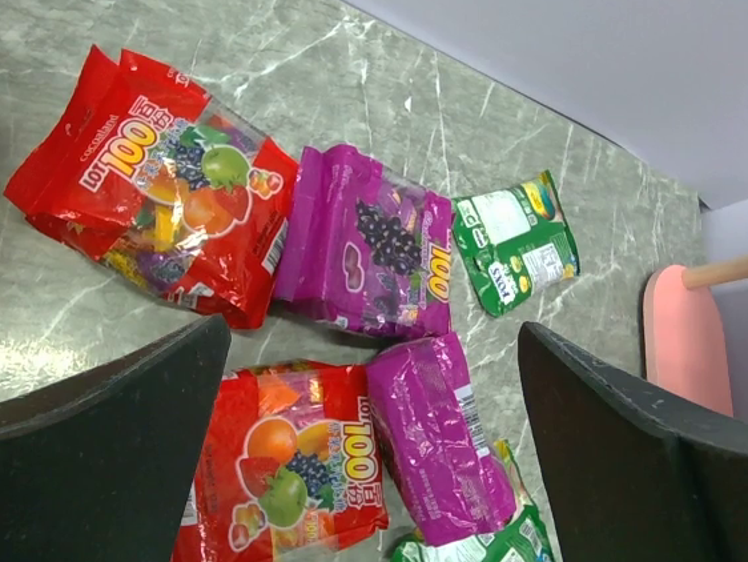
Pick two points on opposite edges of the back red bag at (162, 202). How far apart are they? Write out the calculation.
Actual size ≈ 14.3 cm
Edges: (123, 274), (218, 104)
Apparent size = √((218 − 123)² + (274 − 104)²) = 195 px
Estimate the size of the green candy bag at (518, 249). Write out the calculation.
Actual size ≈ 11.8 cm
Edges: (497, 190), (533, 289)
Apparent size = √((533 − 497)² + (289 − 190)²) = 105 px
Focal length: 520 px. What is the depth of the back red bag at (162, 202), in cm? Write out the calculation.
Distance = focal length × actual size ÷ apparent size = 520 × 14.3 ÷ 195 = 38.1 cm
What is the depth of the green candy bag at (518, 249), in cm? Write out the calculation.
Distance = focal length × actual size ÷ apparent size = 520 × 11.8 ÷ 105 = 58.4 cm
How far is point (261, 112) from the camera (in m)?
0.478
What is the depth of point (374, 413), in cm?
38.7
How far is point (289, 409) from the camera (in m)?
0.369
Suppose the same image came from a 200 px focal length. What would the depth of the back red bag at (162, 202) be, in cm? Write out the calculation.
Distance = focal length × actual size ÷ apparent size = 200 × 14.3 ÷ 195 = 14.7 cm
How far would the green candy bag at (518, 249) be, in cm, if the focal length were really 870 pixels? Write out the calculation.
Distance = focal length × actual size ÷ apparent size = 870 × 11.8 ÷ 105 = 97.8 cm
